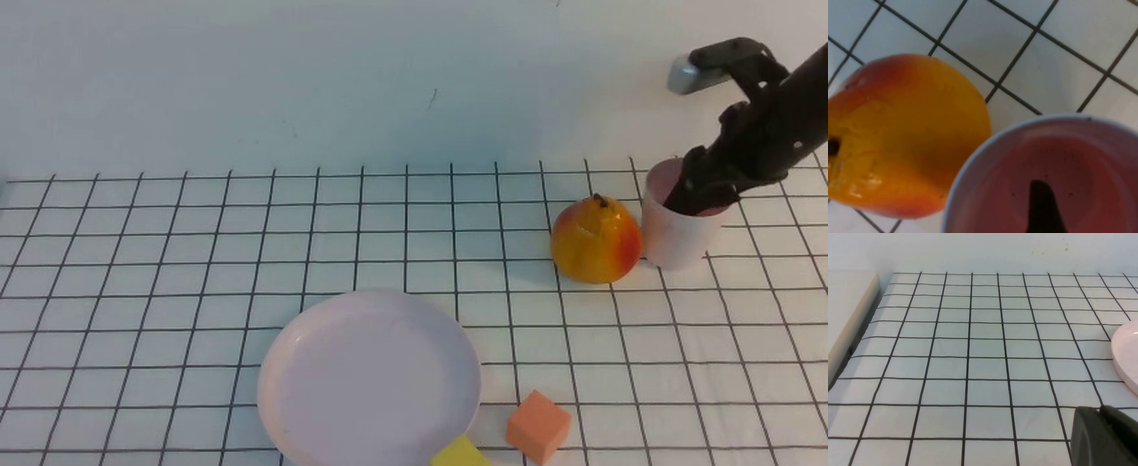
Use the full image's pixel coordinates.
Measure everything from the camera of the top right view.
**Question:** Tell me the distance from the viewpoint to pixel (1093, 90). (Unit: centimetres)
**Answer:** 21.1 centimetres.

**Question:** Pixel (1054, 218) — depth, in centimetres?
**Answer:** Estimated at 8.5 centimetres.

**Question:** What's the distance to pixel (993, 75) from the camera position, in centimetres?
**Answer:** Close to 22.8 centimetres.

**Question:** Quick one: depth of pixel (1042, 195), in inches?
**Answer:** It's about 3.9 inches away.

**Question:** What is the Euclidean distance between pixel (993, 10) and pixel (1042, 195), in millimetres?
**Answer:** Close to 172 millimetres.

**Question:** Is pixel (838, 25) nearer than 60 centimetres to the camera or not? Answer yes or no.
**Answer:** Yes.

